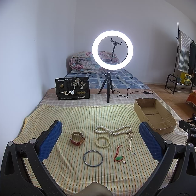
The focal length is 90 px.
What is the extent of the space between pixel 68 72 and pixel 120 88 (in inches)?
35.79

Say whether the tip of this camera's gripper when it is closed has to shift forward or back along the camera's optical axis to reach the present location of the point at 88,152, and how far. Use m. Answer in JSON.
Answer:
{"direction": "forward", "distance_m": 0.169}

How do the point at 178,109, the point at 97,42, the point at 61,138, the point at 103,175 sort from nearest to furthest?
the point at 103,175
the point at 61,138
the point at 97,42
the point at 178,109

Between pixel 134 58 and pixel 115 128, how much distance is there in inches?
67.69

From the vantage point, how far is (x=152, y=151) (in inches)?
2.63

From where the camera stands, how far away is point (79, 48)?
154.8 cm

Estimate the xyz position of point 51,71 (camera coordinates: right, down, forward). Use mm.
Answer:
(-429, -237, 761)

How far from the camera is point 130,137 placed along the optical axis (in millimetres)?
360

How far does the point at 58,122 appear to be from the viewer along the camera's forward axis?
99mm

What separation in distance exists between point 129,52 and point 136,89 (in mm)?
403

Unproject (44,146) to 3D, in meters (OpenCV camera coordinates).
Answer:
(-0.049, 0.045, 0.066)

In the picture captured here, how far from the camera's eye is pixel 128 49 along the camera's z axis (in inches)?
19.64

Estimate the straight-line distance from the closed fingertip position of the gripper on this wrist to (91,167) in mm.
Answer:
236

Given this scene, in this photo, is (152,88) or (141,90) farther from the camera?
(152,88)

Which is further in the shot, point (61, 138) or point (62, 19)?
point (62, 19)

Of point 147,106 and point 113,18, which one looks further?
point 113,18

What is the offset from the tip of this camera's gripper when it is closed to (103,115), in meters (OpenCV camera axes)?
(0.025, 0.064, 0.358)

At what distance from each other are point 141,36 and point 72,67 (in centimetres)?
149.9

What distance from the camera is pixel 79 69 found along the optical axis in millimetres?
1263

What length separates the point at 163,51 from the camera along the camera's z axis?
1.550 metres

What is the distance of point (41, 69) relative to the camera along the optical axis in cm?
56.8

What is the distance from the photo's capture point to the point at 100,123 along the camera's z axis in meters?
0.441

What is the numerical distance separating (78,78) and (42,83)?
11.54 inches

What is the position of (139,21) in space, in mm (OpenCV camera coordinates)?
(848, -1562, 1269)

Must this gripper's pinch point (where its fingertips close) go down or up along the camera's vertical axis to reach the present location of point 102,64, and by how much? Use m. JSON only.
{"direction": "up", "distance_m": 0.242}

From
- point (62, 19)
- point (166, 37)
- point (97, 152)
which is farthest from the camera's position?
point (166, 37)

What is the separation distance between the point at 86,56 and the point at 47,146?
4.172 feet
